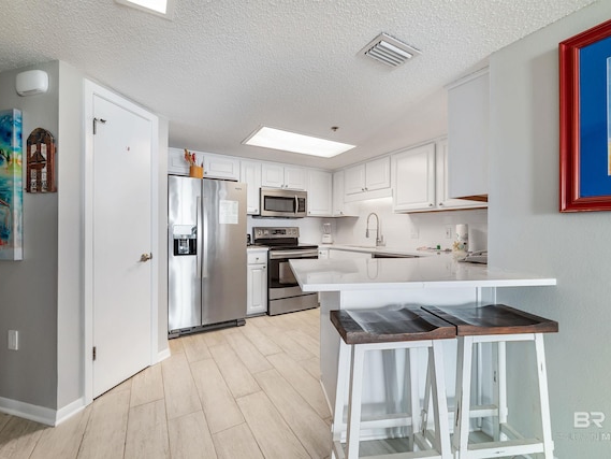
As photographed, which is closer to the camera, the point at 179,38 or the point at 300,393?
the point at 179,38

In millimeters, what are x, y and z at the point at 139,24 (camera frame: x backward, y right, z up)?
(-1253, -805, 990)

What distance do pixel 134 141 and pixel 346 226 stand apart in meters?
3.35

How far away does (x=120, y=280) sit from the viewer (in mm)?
1886

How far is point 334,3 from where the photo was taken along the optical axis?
45.3 inches

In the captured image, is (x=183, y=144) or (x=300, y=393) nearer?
(x=300, y=393)

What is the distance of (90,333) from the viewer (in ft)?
5.51

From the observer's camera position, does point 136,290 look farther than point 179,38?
Yes

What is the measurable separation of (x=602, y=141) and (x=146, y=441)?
2.56 meters

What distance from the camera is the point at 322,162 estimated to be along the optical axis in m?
3.95

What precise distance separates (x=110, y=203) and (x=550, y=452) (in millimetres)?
2687

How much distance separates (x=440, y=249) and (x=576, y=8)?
2.38 meters

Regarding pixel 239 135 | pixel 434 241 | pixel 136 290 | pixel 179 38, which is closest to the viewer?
pixel 179 38

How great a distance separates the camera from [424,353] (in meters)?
1.42

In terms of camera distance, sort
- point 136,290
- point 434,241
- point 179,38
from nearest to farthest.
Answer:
point 179,38, point 136,290, point 434,241

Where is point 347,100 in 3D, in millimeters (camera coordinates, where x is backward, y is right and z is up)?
(-2029, 322, 995)

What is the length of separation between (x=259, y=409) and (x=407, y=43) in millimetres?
2292

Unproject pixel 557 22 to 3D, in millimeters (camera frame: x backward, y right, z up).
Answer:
(-1237, 1174, 964)

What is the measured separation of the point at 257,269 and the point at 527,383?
109 inches

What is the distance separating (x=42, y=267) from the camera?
156 centimetres

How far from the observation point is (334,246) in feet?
13.0

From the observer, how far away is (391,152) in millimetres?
3410

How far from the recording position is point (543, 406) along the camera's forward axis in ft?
3.52
